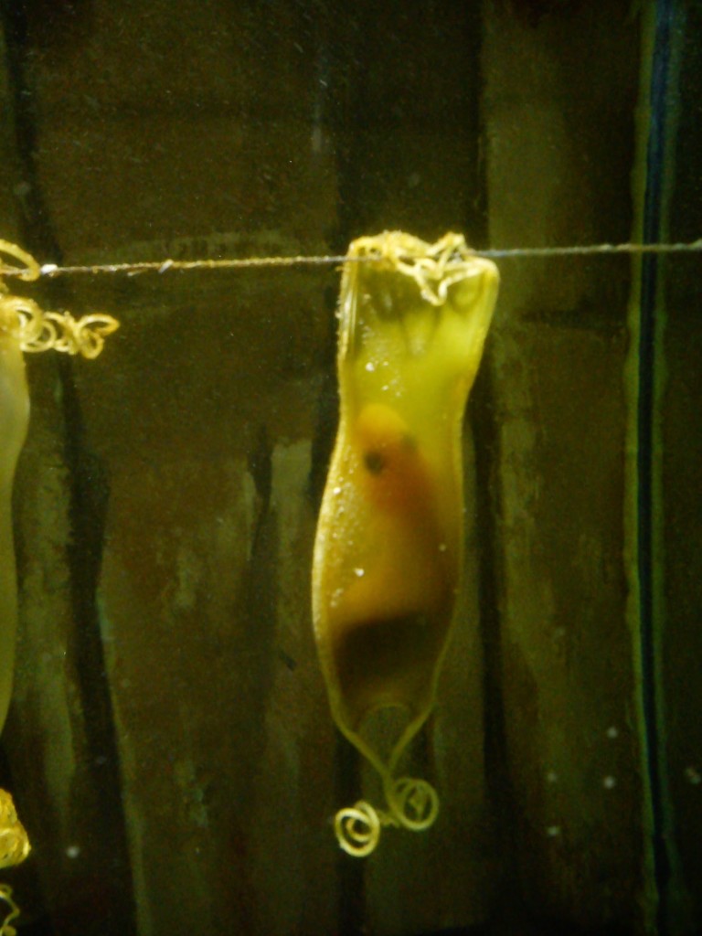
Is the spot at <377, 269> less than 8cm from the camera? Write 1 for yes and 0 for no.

0

